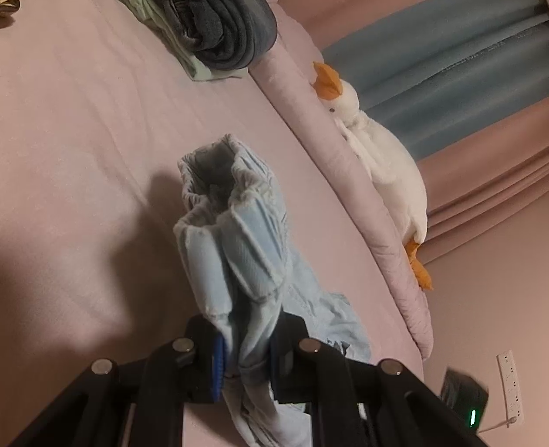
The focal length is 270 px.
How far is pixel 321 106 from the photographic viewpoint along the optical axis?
535mm

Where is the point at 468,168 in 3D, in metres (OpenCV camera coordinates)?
(1.172, -0.327, 1.275)

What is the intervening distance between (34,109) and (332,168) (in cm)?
53.1

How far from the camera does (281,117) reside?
19.87 inches

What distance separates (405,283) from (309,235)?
536 mm

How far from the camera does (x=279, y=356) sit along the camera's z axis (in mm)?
76

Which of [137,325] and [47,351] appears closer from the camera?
[47,351]

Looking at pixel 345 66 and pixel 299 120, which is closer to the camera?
pixel 299 120

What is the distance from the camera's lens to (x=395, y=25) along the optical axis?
92.8cm

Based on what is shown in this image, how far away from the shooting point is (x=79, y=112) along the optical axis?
127mm

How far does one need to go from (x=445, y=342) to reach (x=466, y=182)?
93.9 centimetres

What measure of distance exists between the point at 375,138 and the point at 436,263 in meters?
1.265

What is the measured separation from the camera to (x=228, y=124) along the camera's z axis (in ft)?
0.993

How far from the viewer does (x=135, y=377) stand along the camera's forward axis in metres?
0.062

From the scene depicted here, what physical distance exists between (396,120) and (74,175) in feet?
4.636

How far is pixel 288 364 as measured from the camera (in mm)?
74

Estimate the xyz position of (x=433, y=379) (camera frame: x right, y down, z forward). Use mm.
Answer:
(870, 814, 1063)

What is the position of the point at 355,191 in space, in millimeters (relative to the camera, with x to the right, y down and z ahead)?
(186, -73, 588)

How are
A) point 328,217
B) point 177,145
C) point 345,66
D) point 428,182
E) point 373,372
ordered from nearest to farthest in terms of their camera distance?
point 373,372 < point 177,145 < point 328,217 < point 345,66 < point 428,182

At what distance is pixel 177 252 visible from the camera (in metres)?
0.162

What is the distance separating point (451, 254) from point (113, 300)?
195.6 cm

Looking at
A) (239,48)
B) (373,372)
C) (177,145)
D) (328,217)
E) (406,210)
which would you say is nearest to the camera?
(373,372)
